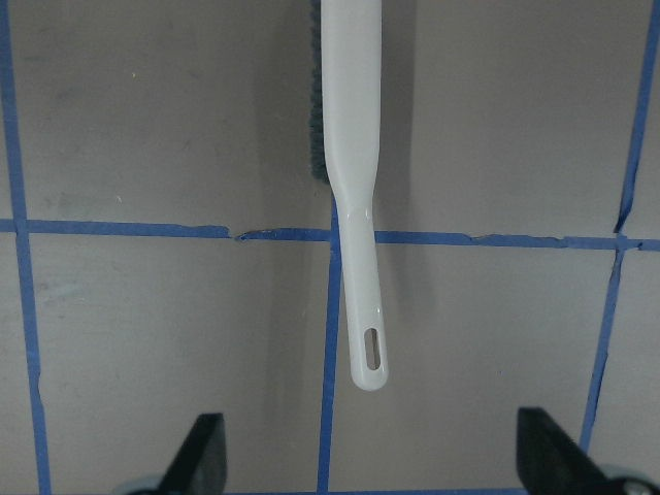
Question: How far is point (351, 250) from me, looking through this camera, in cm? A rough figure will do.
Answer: about 33 centimetres

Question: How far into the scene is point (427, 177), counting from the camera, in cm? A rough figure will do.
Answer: about 37 centimetres

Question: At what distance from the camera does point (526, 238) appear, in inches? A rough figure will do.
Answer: about 15 inches

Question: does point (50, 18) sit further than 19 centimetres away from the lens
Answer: yep

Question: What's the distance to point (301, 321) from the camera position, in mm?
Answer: about 389 millimetres

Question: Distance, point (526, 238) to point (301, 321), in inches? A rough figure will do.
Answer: about 8 inches

